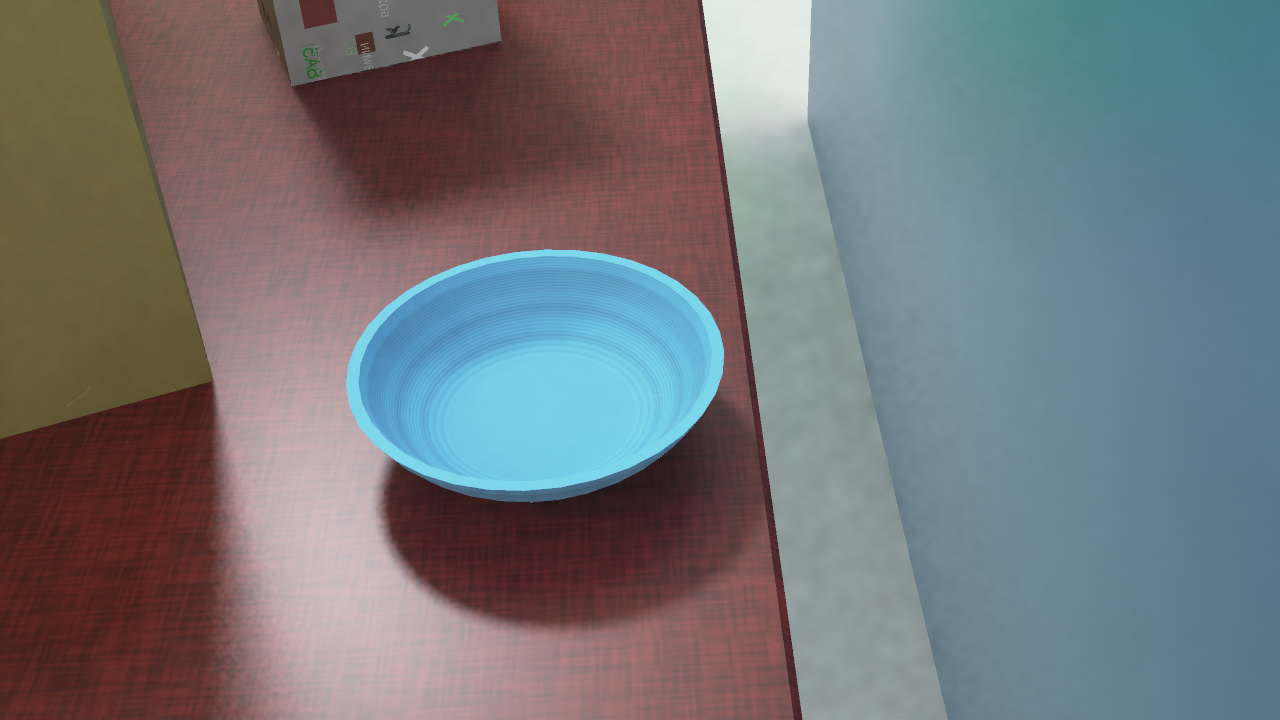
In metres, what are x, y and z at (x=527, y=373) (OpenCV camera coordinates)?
(-0.030, 0.004, 0.377)

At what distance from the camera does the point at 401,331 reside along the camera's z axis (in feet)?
1.213

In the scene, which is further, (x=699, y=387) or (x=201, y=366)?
(x=201, y=366)

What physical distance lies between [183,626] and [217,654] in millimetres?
13

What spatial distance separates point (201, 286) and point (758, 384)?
105.6 cm

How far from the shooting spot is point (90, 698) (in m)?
0.305

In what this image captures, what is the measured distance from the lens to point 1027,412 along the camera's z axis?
0.840m

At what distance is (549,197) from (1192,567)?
0.325m

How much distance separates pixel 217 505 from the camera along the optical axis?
1.145 ft

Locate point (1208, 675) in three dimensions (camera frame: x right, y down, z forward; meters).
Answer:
(0.230, 0.128, 0.582)

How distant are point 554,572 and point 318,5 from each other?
25.8 cm

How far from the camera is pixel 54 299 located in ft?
1.163

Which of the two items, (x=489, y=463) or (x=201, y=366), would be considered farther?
(x=201, y=366)

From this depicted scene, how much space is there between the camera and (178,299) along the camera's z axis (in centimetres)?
36.8

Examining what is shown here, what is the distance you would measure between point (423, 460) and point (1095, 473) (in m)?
0.469

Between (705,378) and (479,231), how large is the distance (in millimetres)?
119

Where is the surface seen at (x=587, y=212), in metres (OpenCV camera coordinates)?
(-0.016, -0.045, 0.442)

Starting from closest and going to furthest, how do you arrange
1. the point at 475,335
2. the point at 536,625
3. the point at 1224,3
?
1. the point at 536,625
2. the point at 475,335
3. the point at 1224,3

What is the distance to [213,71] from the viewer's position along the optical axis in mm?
524

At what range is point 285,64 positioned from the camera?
0.511 meters

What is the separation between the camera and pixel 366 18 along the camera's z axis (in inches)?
19.95

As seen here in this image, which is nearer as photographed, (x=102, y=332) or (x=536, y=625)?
(x=536, y=625)

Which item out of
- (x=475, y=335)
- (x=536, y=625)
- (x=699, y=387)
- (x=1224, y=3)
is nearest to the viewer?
(x=536, y=625)
